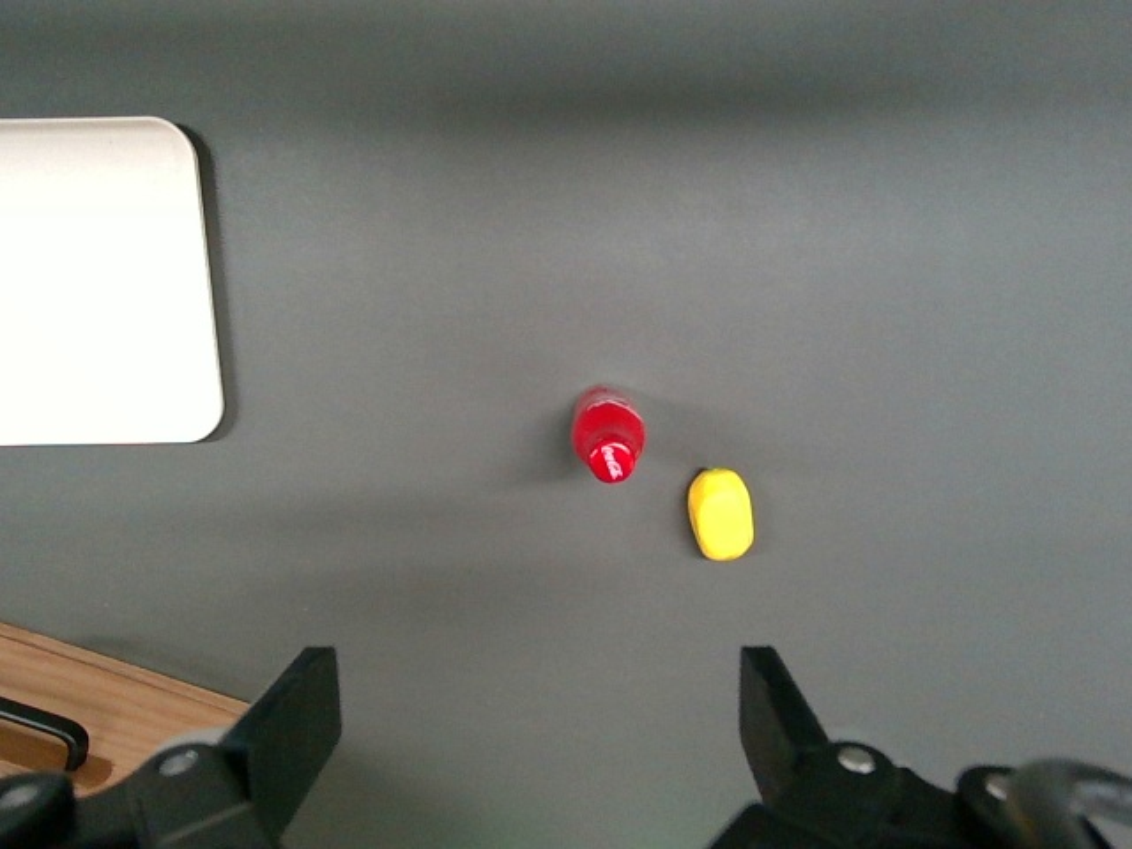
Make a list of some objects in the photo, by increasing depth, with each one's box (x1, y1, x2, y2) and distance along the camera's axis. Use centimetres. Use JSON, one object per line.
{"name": "red bottle", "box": [571, 386, 646, 483], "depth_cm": 43.0}
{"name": "yellow block", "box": [688, 469, 755, 561], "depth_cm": 55.7}
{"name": "white tray", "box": [0, 117, 223, 446], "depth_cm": 57.7}
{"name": "wooden drawer", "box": [0, 624, 248, 796], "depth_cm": 57.8}

